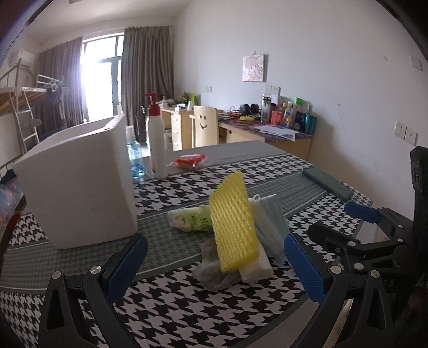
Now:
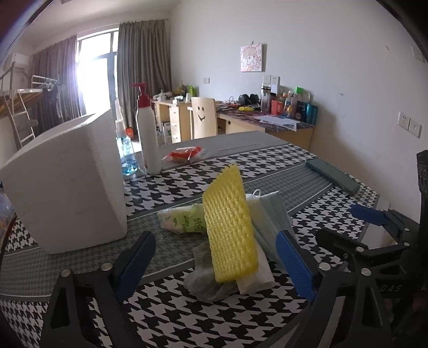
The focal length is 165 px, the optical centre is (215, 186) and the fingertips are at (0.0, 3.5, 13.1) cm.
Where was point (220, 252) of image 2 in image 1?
[225, 245]
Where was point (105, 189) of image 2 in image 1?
[124, 188]
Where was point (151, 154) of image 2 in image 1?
[159, 159]
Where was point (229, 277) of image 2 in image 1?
[233, 264]
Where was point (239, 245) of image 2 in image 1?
[242, 236]
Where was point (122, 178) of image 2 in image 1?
[131, 181]
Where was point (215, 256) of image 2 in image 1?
[220, 248]
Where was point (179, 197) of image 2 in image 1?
[185, 200]
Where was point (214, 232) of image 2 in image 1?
[220, 228]
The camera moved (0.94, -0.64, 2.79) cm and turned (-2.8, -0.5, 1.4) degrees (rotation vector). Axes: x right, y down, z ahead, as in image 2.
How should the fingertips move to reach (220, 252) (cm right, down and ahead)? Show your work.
In image 1: (225, 245)
Lens distortion: too large to triangulate
Depth: about 13.7 cm
Right of the camera: about 0.5 cm
Down from the camera: about 5.8 cm
From the fingertips = (right, down, depth) - fingertips = (0.5, 5.8, 13.7) - (0.0, 3.5, 13.1) = (0.5, 2.3, 0.6) cm
Would the fingertips close on that exact spot? no
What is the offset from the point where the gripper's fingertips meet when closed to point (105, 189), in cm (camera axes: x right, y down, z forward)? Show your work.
In image 1: (124, 188)
Lens distortion: too large to triangulate
Depth: about 14.9 cm
Right of the camera: about -11.8 cm
Down from the camera: about 0.3 cm
From the fingertips = (right, down, depth) - fingertips = (-11.8, 0.3, 14.9) - (0.0, 3.5, 13.1) = (-11.8, -3.2, 1.8) cm
Would the fingertips close on that exact spot? no
